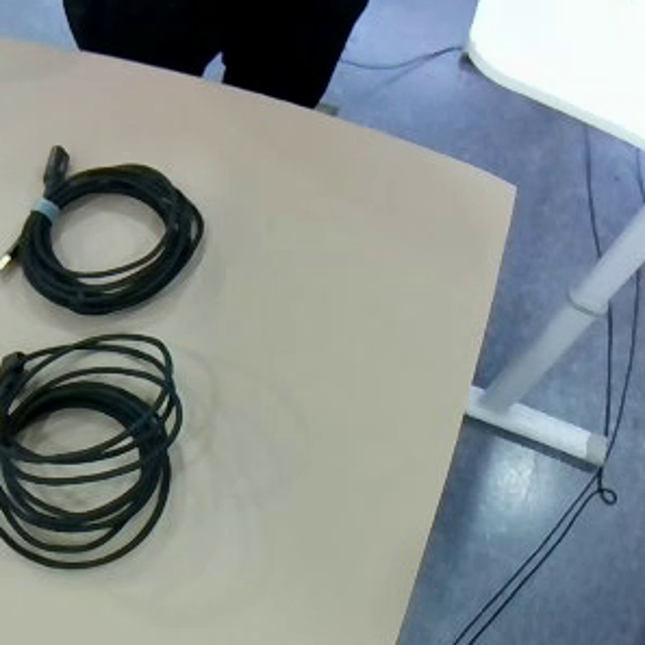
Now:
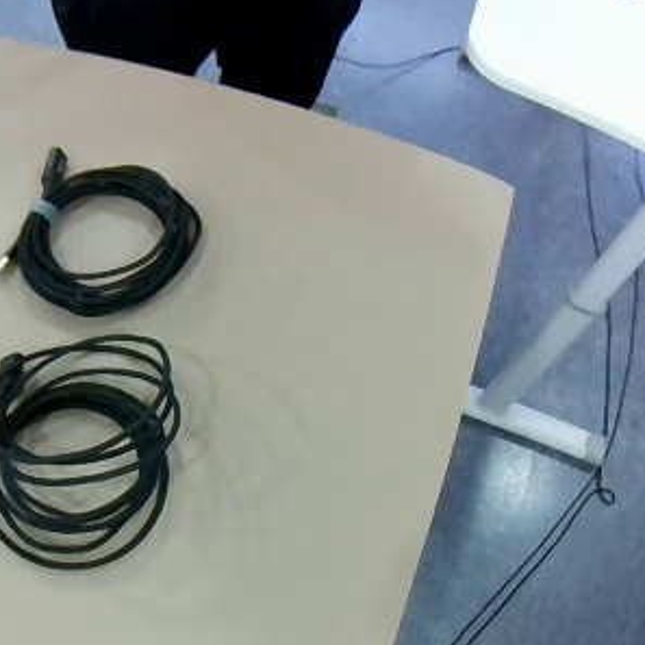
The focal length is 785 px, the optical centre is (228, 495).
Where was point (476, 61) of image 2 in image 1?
[478, 61]
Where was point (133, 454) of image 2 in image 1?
[134, 454]
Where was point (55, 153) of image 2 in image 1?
[56, 151]
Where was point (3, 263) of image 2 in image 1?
[4, 262]
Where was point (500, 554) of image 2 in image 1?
[501, 555]
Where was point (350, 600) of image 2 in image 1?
[352, 599]
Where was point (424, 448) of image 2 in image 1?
[426, 447]
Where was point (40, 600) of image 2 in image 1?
[41, 599]
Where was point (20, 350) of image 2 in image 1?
[22, 349]
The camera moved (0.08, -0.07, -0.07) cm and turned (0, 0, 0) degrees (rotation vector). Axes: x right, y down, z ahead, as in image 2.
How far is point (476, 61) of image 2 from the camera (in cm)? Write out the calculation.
Match in image 1: (478, 61)
Lens distortion: too large to triangulate
Estimated depth ≈ 63.0 cm
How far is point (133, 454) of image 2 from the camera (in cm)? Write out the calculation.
Match in image 1: (134, 454)
Lens distortion: small
Corrected for the turn = (134, 454) rotated by (0, 0, 0) degrees = (134, 454)
Parallax in x = 134 - 133 = 1 px, too small to triangulate
Estimated depth ≈ 49.8 cm
